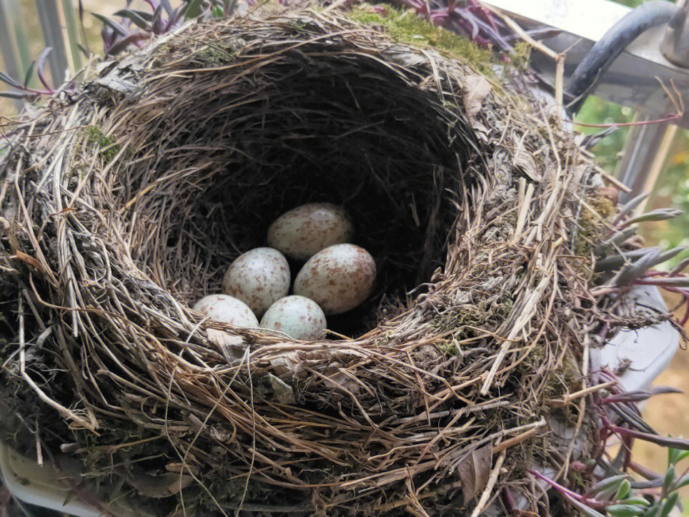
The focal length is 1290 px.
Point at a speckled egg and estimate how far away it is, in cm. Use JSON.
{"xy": [310, 229], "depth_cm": 41.1}
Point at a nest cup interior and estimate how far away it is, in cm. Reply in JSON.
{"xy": [291, 166], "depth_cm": 42.7}
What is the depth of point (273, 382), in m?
0.31
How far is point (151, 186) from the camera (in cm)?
38.0
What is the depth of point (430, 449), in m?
0.31
